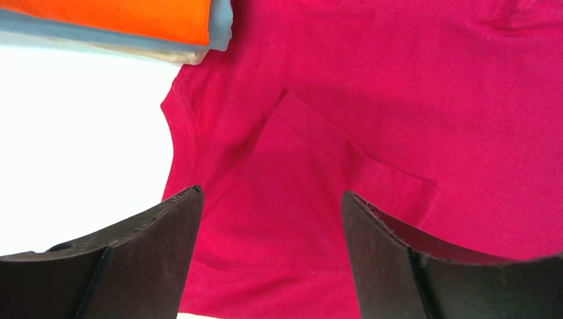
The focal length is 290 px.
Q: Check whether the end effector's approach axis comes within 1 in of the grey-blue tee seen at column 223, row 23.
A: No.
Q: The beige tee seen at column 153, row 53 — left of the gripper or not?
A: Yes.
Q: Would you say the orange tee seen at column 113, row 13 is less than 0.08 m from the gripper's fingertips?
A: No.
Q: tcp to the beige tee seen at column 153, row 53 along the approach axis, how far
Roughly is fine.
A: Approx. 9 cm.
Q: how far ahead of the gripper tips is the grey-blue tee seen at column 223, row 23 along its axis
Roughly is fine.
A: Approx. 9 cm.
